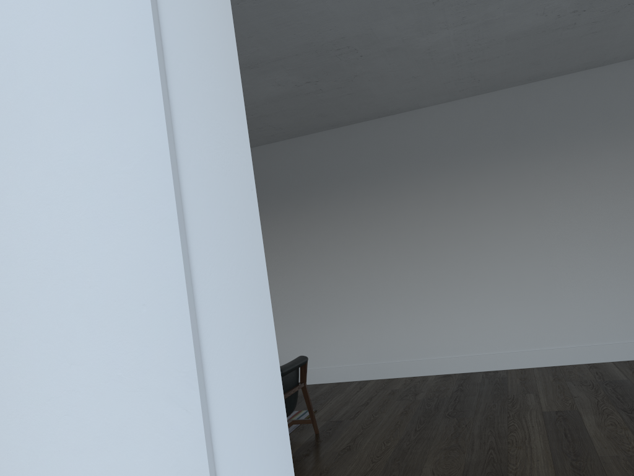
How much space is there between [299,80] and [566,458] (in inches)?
149

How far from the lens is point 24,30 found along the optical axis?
1632 millimetres

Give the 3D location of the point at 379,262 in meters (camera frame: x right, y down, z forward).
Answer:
(0.78, 0.31, 6.86)

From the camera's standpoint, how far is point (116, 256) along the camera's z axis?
4.94 feet

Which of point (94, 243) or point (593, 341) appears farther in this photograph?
point (593, 341)

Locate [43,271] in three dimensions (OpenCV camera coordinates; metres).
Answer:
(-0.79, 0.10, 1.59)

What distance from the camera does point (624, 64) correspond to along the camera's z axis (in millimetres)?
6012

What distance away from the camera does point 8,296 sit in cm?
163

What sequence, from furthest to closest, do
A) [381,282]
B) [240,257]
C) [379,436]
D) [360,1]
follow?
1. [381,282]
2. [379,436]
3. [360,1]
4. [240,257]

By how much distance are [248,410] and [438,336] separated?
5737mm

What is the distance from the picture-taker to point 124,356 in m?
1.49

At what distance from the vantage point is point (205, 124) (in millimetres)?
1179

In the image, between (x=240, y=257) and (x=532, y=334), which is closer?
(x=240, y=257)

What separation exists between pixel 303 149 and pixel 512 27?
10.5 feet

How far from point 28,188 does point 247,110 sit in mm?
4428

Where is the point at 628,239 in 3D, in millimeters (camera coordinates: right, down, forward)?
(3379, 17, 5964)

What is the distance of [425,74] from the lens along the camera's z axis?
18.2ft

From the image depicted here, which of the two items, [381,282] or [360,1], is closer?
[360,1]

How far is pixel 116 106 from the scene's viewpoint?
4.98 feet

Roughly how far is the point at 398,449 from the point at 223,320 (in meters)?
3.43

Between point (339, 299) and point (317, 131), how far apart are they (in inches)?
85.8

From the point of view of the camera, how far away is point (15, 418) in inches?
63.5

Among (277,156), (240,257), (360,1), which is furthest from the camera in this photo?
(277,156)
